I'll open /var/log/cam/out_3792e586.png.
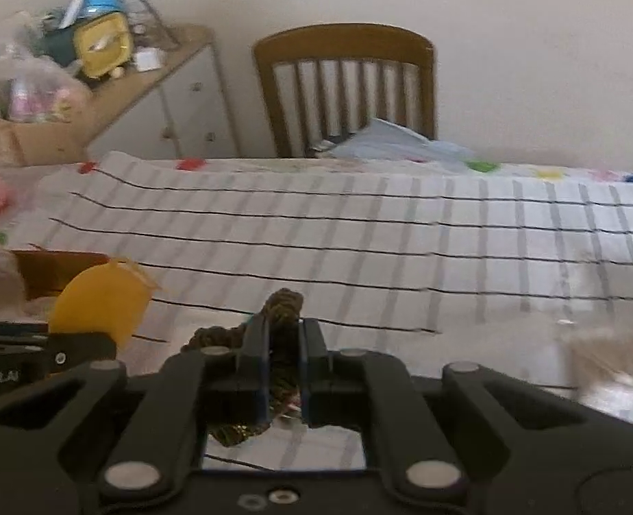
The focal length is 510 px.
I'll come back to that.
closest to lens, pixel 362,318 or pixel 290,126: Pixel 362,318.
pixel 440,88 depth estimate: 47.4 in.
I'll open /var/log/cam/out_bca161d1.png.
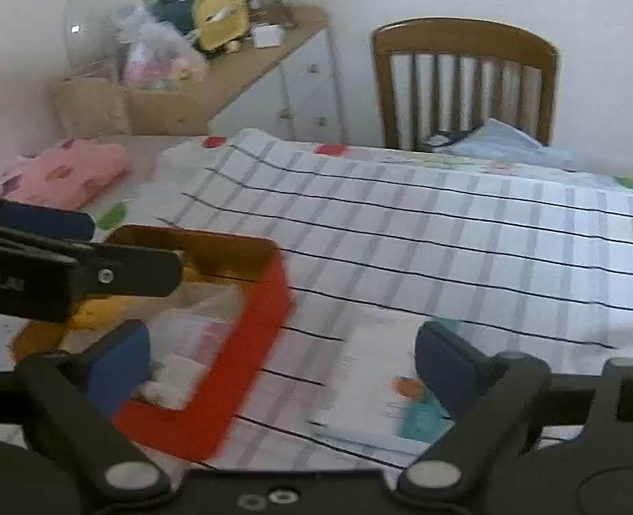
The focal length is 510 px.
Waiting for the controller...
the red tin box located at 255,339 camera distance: 15.4 in.
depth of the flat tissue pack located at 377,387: 13.9 in.
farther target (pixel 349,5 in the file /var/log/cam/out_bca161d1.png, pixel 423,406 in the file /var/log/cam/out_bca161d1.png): Pixel 349,5 in the file /var/log/cam/out_bca161d1.png.
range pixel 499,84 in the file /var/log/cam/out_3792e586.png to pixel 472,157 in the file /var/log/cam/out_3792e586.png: 8.6 in.
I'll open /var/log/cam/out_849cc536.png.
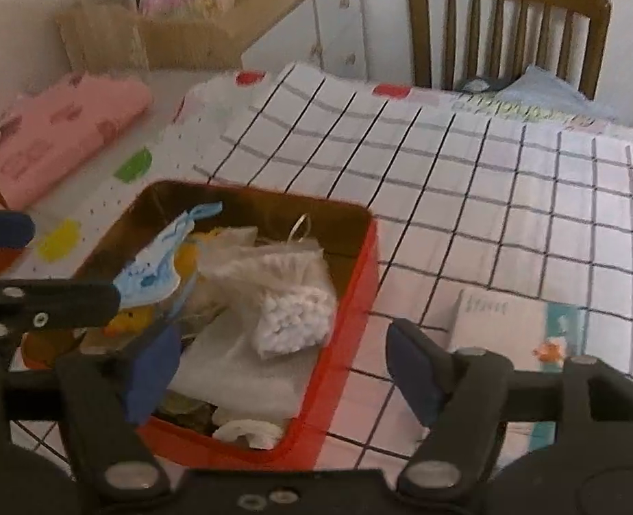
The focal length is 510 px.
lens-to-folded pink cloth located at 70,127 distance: 22.3 in.
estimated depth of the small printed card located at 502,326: 12.3 in.
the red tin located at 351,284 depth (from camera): 11.7 in.
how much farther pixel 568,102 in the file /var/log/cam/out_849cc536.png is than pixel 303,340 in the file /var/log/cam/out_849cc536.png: 24.9 in.
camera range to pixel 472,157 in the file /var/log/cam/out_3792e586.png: 44.7 in.
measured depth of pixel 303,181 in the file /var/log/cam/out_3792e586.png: 24.1 in.
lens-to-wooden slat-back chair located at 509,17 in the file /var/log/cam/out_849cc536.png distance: 39.1 in.
